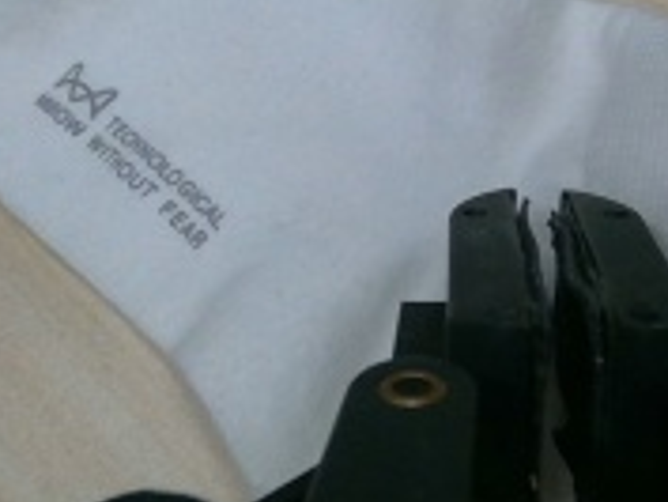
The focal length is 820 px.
<question>Which of the two, the spot at pixel (54, 213) or the spot at pixel (594, 254), is further from the camera?</question>
<answer>the spot at pixel (54, 213)</answer>
<question>Looking at this photo, what's the depth of the spot at pixel (250, 232) (cm)?</question>
<answer>12.9 centimeters</answer>
<question>Between the spot at pixel (250, 232) and the spot at pixel (549, 111), what's the distance (cm)?</question>
<answer>4.9 centimeters</answer>
<question>More than 8 centimeters between the camera and the spot at pixel (66, 349)?</question>
<answer>yes</answer>
<question>Checking: how far is the spot at pixel (66, 349) from the spot at pixel (594, 254) (cm)?</question>
<answer>8.5 centimeters</answer>
<question>Would you say the spot at pixel (322, 209) sits under 20 centimeters away from the camera?</question>
<answer>yes</answer>
<question>distance camera the spot at pixel (549, 111)
(in cm)</question>
<answer>11.4 centimeters</answer>
<question>Depth reading at the spot at pixel (250, 81) (cm)?</question>
<answer>13.9 centimeters</answer>
